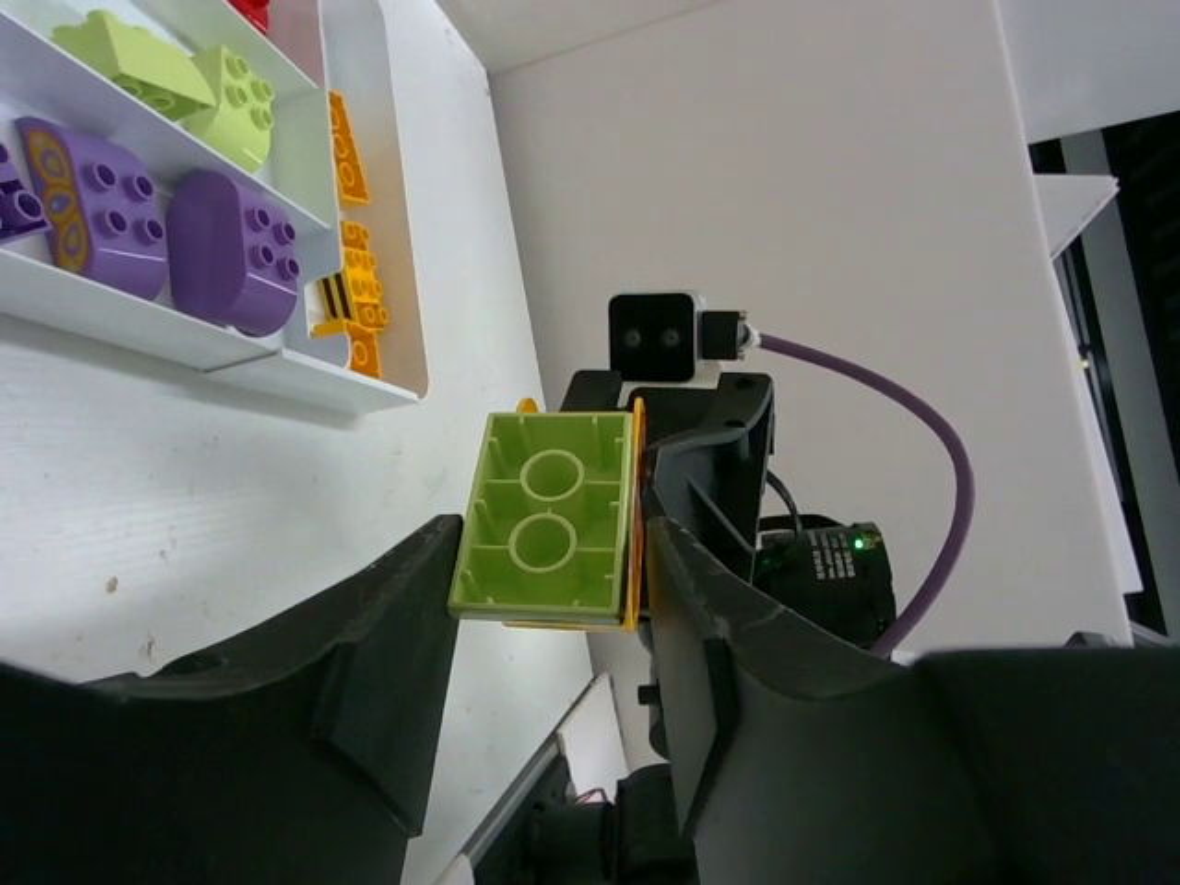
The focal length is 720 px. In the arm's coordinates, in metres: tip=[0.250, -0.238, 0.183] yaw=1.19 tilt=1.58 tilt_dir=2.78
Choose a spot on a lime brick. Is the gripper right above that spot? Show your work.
Lime brick: pixel (544, 517)
Going straight down, the gripper lands at: (551, 534)
Offset right in the picture: about -0.001 m
Offset up in the picture: about 0.004 m
Picture right, in the arm's axes = (cos(yaw), sin(yaw)) = (cos(1.19), sin(1.19)) = (0.372, 0.928)
Picture up, in the arm's axes = (-sin(yaw), cos(yaw)) = (-0.928, 0.372)
Move = offset right * picture right + offset up * picture up = -0.001 * (0.372, 0.928) + 0.004 * (-0.928, 0.372) = (-0.004, 0.001) m
Goal = tip + move = (0.250, -0.238) + (-0.004, 0.001) = (0.246, -0.237) m
Length of the move = sqrt((-0.004)^2 + 0.001^2) = 0.004 m
Lined up (within 0.02 m)? 0.004 < 0.02, so yes
